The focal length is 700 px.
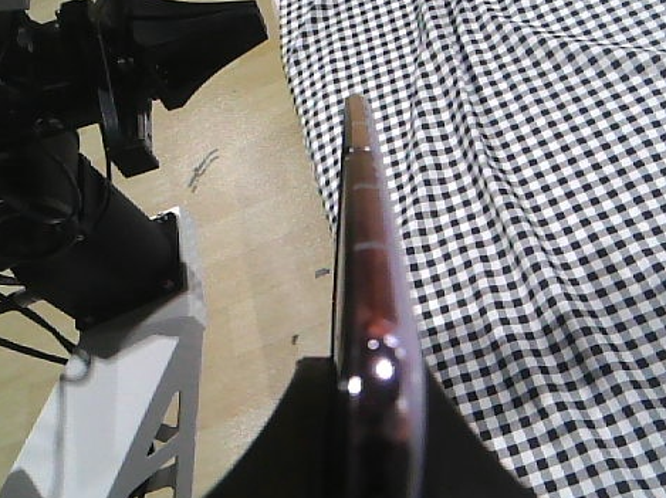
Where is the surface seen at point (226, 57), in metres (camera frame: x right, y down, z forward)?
(-0.062, -0.113, 0.415)

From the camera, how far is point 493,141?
0.850 metres

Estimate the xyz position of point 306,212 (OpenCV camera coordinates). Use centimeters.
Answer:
(-5.8, -8.2, 156.9)

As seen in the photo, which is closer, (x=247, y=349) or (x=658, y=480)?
(x=658, y=480)

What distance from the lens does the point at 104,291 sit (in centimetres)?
53.1

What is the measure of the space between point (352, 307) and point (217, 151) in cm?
173.2

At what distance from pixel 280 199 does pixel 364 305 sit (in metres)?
1.535

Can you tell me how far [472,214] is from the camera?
0.801 meters

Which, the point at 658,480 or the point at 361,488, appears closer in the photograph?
the point at 361,488

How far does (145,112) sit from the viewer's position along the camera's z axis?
395 mm

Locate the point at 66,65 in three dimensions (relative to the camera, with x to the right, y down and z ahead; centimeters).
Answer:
(-14.6, -10.1, 39.2)

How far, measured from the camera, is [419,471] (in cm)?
7.4

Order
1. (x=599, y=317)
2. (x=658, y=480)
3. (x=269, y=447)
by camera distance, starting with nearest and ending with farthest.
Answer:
(x=269, y=447) < (x=658, y=480) < (x=599, y=317)

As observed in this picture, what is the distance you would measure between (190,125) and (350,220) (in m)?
1.833

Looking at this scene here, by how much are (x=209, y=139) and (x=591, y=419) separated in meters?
1.368

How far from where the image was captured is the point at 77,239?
0.474 meters

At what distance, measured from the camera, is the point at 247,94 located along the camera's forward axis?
1855 millimetres

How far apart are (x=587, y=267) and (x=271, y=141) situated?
112.0cm

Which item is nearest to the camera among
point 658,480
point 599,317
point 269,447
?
point 269,447

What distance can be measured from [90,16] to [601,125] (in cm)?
61.4

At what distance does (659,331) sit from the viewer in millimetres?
667

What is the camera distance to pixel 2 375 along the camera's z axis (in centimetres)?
165.1

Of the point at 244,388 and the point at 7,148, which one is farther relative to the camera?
the point at 244,388
